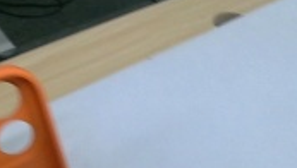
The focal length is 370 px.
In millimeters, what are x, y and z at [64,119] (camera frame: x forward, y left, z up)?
(318, 73, -31)

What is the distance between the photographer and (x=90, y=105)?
33.3 cm

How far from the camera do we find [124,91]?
34.9 cm

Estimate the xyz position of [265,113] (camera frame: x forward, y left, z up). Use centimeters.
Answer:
(34.7, -10.6, -2.8)

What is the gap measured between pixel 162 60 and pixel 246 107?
3.76 inches

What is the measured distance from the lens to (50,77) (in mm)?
386

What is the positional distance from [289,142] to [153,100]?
124mm

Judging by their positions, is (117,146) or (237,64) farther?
(237,64)

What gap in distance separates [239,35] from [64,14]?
4.134 ft

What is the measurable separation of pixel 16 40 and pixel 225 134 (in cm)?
127.5

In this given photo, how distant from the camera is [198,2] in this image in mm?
511

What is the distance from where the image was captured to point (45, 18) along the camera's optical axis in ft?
5.101

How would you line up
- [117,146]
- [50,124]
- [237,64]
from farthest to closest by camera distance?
[237,64] > [117,146] > [50,124]

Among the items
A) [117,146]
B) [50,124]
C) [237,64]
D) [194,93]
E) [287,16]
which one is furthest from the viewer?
[287,16]

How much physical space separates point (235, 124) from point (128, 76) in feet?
0.364

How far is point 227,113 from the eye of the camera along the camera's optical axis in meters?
0.342

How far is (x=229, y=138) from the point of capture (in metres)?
0.323

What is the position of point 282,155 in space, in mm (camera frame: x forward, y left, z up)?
(316, -112, -60)

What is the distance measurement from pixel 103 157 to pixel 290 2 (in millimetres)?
329

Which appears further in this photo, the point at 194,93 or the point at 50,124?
the point at 194,93

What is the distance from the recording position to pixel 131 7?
1663 millimetres

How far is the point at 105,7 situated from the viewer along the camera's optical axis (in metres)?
1.645

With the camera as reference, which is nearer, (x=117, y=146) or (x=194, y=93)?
(x=117, y=146)
